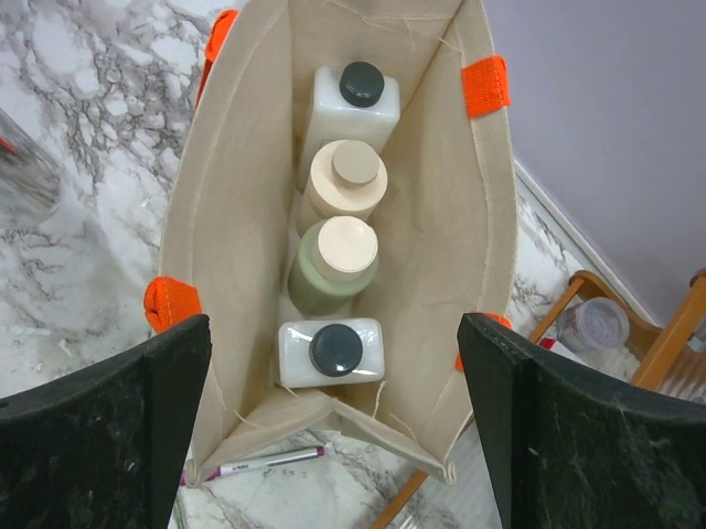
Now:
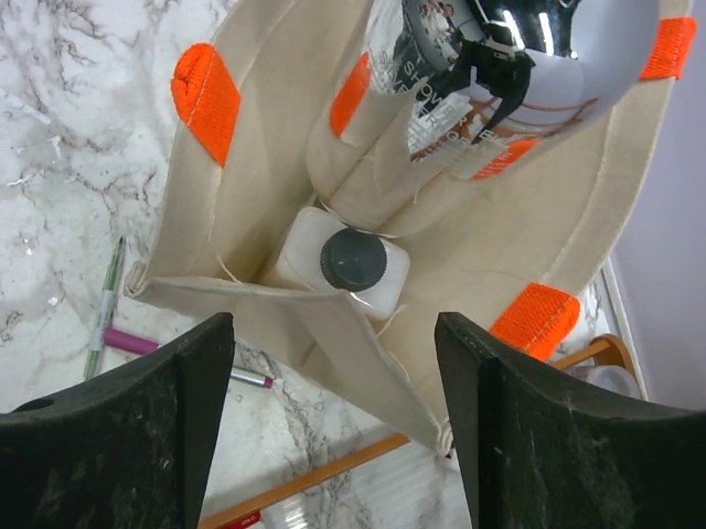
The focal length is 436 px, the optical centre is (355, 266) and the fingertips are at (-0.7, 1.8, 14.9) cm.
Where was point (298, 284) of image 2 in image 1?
[303, 387]
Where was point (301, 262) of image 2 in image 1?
[298, 370]
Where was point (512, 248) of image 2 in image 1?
[453, 275]
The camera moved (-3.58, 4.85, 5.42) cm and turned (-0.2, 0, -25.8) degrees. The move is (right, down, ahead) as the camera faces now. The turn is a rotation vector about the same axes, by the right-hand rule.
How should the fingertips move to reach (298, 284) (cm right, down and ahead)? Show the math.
Same point in image 1: (303, 387)
Lens distortion: small
Without the rotation = (303, 387) rotated by (0.2, 0, 25.8) degrees = (256, 351)
Disparity in y = 351 − 284 = 67 px
Pixels from centre = 351 − 266 = 85 px
Depth = (focal length × move down − pixels from centre × move ahead) / disparity = (436 × 4.85 − 85 × 5.42) / 67 = (2114.6 − 460.7) / 67 = 1653.9 / 67 = 24.7 cm
Right of the camera = (x − centre x) × depth / focal length = (298 − 355) × 24.7 / 436 = -3.2 cm
Down from the camera = (y − centre y) × depth / focal length = (284 − 266) × 24.7 / 436 = 1.0 cm
From the fingertips = (right, down, depth) − fingertips = (-3.2, 1.0, 24.7) − (-0.7, 1.8, 14.9) = (-2.5, -0.8, 9.8) cm
Between the fingers? no
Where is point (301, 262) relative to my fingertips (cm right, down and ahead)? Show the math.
Same point in image 1: (298, 370)
Lens distortion: small
Without the rotation = (298, 370) rotated by (0.2, 0, 25.8) degrees = (259, 333)
Disparity in y = 333 − 262 = 71 px
Pixels from centre = 333 − 266 = 67 px
Depth = (focal length × move down − pixels from centre × move ahead) / disparity = (436 × 4.85 − 67 × 5.42) / 71 = (2114.6 − 363.14) / 71 = 1751.46 / 71 = 24.7 cm
Right of the camera = (x − centre x) × depth / focal length = (301 − 355) × 24.7 / 436 = -3.1 cm
Down from the camera = (y − centre y) × depth / focal length = (262 − 266) × 24.7 / 436 = -0.2 cm
From the fingertips = (right, down, depth) − fingertips = (-3.1, -0.2, 24.7) − (-0.7, 1.8, 14.9) = (-2.4, -2.0, 9.8) cm
Between the fingers? no
